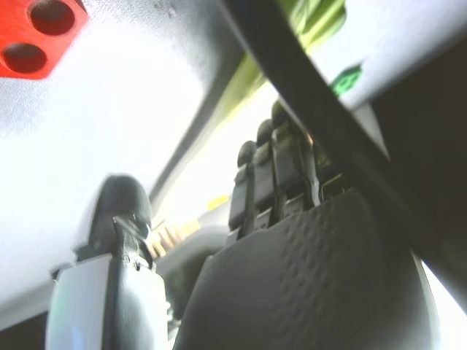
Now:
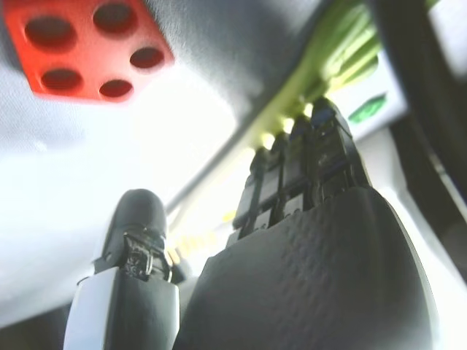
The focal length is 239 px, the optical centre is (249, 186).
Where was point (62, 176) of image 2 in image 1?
[0, 169]
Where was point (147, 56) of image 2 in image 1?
[53, 15]
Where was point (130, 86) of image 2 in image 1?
[43, 54]
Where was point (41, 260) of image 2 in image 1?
[10, 262]
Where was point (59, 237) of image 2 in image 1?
[22, 236]
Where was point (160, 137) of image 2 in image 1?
[105, 117]
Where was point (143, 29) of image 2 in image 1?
out of view
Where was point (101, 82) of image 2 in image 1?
[0, 48]
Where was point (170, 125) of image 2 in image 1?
[113, 101]
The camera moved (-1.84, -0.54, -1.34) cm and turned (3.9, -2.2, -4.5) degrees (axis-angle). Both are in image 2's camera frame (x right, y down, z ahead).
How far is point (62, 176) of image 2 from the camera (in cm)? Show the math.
In image 1: (0, 169)
Lens distortion: too large to triangulate
Depth ~ 16.2 cm
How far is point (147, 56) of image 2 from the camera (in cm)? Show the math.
In image 1: (53, 15)
Lens distortion: too large to triangulate
Depth ~ 11.0 cm
